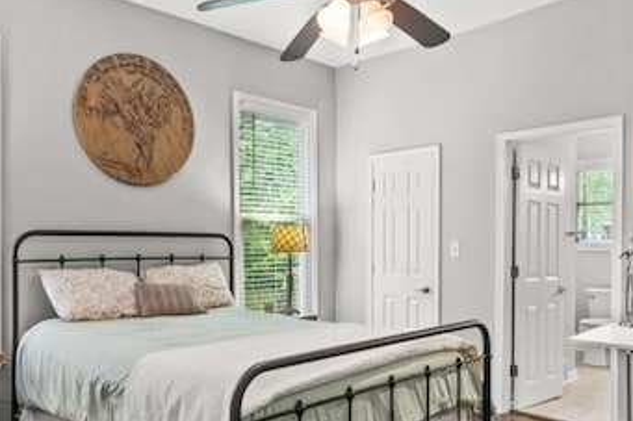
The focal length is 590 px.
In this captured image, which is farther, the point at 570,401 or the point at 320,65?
the point at 320,65

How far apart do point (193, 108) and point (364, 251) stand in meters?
2.07

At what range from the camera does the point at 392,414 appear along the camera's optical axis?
8.07 ft

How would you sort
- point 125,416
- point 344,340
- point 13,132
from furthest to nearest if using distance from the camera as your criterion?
1. point 13,132
2. point 344,340
3. point 125,416

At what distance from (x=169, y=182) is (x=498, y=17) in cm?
282

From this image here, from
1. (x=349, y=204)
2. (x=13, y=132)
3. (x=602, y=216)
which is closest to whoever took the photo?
(x=13, y=132)

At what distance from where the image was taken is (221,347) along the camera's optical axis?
250cm

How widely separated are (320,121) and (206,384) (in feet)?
13.3

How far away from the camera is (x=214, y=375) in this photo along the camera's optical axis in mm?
2016

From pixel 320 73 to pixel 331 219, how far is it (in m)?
1.42

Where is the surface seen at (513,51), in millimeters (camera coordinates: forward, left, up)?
(4630, -1487, 1199)

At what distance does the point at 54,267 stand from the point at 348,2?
8.40ft

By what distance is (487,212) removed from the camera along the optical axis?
4739 mm

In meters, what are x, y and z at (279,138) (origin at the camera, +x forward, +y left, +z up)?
(5.44, 0.35, 0.65)

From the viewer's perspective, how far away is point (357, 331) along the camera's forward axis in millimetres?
3020

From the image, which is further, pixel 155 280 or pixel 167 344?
pixel 155 280

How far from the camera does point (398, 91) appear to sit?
212 inches

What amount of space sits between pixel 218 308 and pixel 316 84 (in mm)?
2611

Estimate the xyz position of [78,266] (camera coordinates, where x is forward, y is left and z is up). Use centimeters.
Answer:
(390, 161, -38)

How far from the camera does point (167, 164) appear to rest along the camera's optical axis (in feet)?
14.6

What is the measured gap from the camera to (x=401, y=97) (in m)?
5.35

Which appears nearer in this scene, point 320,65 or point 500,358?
point 500,358

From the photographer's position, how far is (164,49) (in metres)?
4.50
